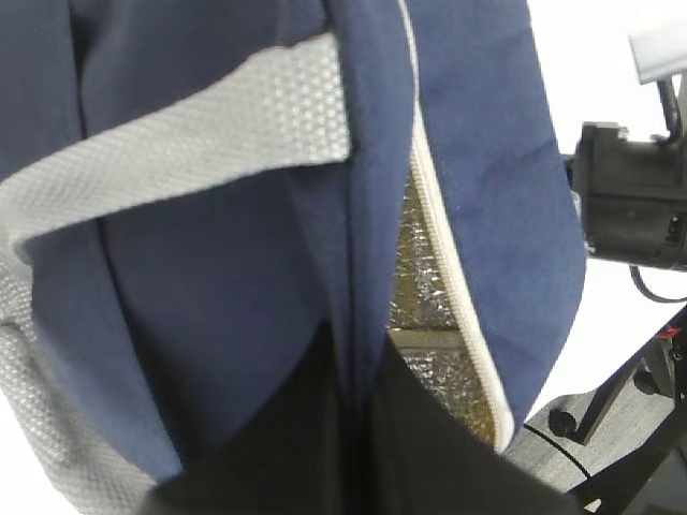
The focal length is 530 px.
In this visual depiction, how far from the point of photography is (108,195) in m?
0.118

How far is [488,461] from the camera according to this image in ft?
0.220

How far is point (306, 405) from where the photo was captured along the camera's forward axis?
0.082 m

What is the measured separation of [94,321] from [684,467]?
629 mm

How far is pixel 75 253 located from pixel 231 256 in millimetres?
46

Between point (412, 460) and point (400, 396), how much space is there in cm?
1.9

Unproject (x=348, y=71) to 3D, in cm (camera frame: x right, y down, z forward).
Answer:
(0.1, -3.2, 9.9)

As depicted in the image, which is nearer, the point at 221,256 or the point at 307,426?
the point at 307,426

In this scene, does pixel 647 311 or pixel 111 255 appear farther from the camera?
pixel 647 311

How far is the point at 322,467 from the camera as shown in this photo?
6.4 cm

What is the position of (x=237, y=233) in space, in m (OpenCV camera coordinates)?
(-0.026, -0.002, 0.128)

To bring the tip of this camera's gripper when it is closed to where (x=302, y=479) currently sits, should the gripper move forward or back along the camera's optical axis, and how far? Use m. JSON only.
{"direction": "back", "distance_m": 0.060}

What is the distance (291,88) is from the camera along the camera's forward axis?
100mm

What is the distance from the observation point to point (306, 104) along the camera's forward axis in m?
0.100

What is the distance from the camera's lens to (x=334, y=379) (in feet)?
0.300

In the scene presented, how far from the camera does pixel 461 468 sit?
6.5cm

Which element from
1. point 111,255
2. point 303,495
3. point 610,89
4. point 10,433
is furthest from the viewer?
point 610,89

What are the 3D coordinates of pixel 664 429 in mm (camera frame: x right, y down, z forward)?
(344, 203, 569)

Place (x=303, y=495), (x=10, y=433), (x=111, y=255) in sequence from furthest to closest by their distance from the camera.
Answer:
(x=10, y=433), (x=111, y=255), (x=303, y=495)

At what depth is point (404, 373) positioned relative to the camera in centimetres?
9.3

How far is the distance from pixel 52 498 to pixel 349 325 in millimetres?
265

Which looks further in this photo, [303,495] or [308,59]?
[308,59]

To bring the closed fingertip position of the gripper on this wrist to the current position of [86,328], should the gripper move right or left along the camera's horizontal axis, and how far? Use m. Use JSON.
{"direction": "left", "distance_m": 0.072}

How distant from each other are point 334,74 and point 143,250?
2.81 inches

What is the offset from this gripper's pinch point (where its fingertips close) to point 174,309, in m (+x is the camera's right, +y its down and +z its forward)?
(-0.046, -0.014, 0.017)

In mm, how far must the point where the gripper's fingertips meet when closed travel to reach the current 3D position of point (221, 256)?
44

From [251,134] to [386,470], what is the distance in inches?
2.62
